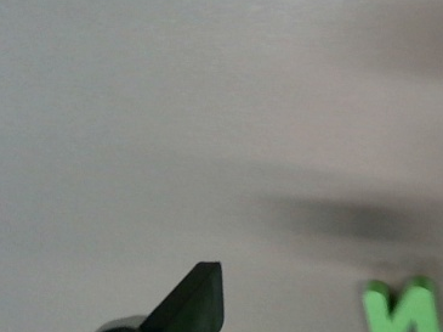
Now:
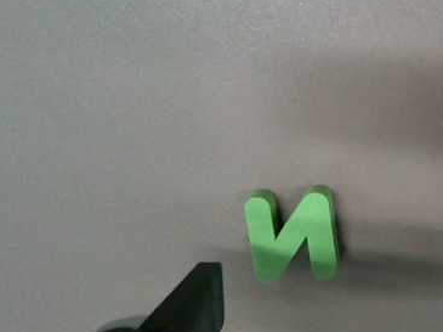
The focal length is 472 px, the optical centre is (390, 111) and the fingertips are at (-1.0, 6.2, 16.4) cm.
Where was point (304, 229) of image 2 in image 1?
[412, 316]
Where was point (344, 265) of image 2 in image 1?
out of view
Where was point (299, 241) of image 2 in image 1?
[408, 326]
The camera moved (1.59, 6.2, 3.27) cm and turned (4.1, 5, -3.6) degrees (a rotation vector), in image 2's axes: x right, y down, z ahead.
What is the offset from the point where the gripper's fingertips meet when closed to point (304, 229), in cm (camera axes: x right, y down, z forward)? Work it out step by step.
Match in image 1: (412, 316)
Lens distortion: small
With the camera's turn undone = (412, 316) rotated by (-4.1, -5, 3.6) degrees = (356, 357)
Disparity in y = 357 - 229 = 128 px
Pixels from centre = 357 - 111 = 246 px
Depth = (focal length · move down - pixels from centre · move ahead) / disparity = (472 · 6.2 - 246 · 3.27) / 128 = (2926.4 - 804.42) / 128 = 2121.98 / 128 = 16.6 cm
Right of the camera = (x - centre x) · depth / focal length = (304 - 390) · 16.6 / 472 = -3.0 cm
Down from the camera = (y - centre y) · depth / focal length = (229 - 111) · 16.6 / 472 = 4.2 cm
From the fingertips = (right, down, depth) - fingertips = (-3.0, 4.2, 16.6) - (-1.0, 6.2, 16.4) = (-2.0, -2.0, 0.2) cm
Between the fingers? no
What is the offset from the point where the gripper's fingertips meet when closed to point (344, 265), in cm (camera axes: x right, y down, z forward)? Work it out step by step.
Match in image 1: out of view, so can't triangulate
Depth by eye ≈ 17.3 cm
Right of the camera = (x - centre x) · depth / focal length = (344 - 390) · 17.3 / 472 = -1.7 cm
Down from the camera = (y - centre y) · depth / focal length = (265 - 111) · 17.3 / 472 = 5.6 cm
From the fingertips = (right, down, depth) - fingertips = (-1.7, 5.6, 17.3) - (-1.0, 6.2, 16.4) = (-0.7, -0.6, 0.9) cm
Between the fingers? maybe
